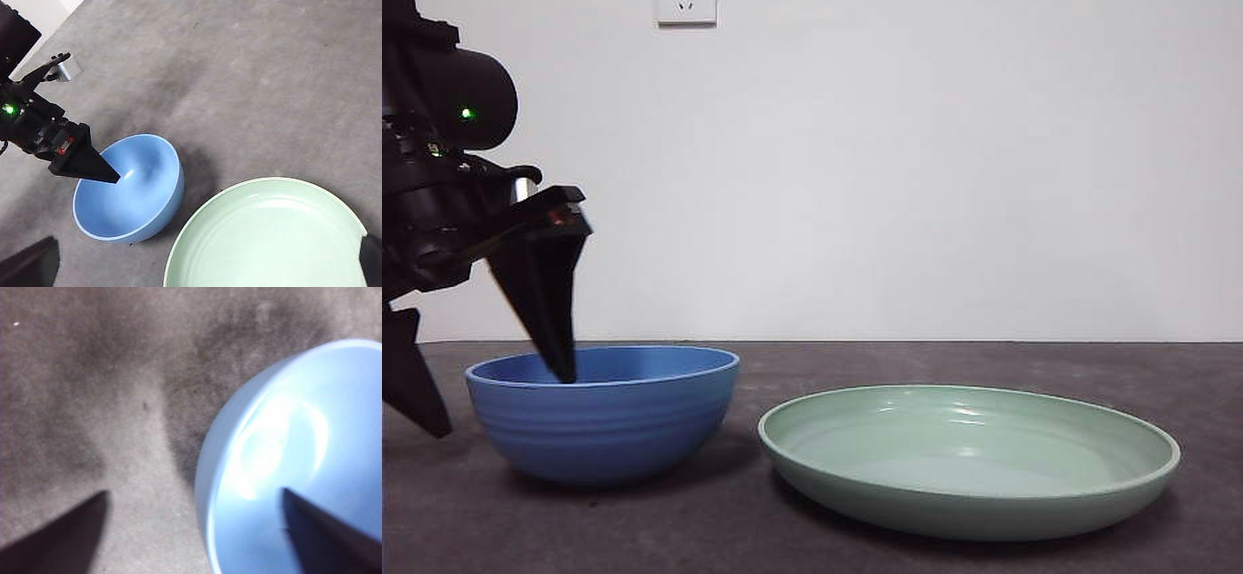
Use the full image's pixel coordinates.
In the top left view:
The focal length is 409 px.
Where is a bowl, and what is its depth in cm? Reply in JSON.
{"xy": [134, 192], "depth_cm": 50.1}
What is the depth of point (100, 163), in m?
0.467
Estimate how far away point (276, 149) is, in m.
0.475
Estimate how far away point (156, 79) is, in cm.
63.4
